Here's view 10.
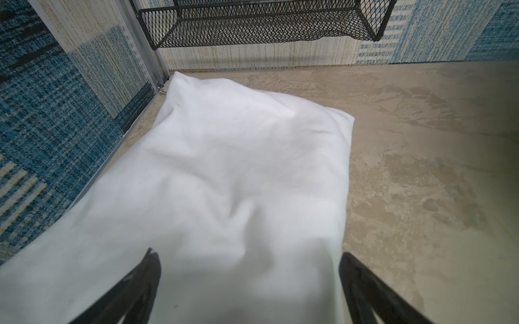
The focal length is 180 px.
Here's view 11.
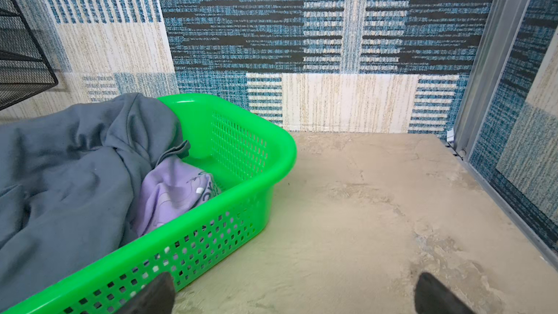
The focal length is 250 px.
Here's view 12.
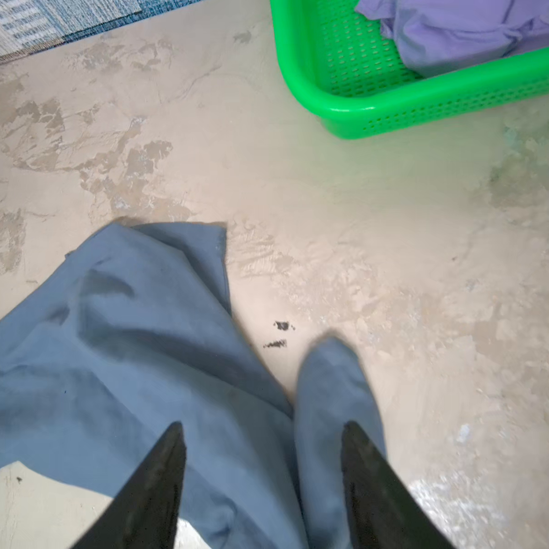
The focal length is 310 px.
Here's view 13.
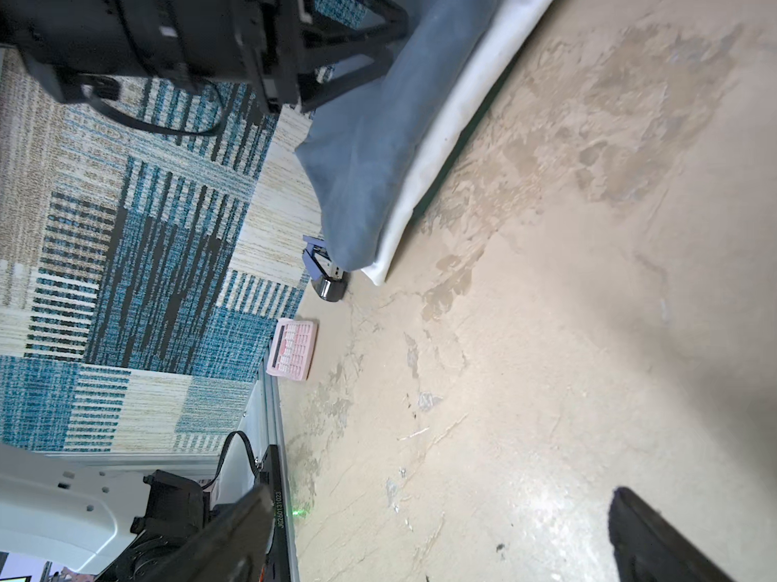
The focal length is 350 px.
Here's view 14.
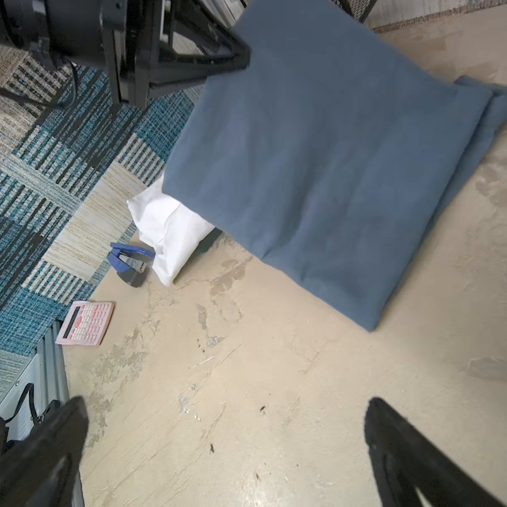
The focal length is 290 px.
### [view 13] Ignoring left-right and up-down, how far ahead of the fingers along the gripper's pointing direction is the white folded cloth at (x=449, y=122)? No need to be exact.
21 centimetres

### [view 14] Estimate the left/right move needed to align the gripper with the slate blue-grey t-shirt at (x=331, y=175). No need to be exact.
right 9 centimetres

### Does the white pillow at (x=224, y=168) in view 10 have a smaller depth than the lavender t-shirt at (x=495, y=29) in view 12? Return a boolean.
true

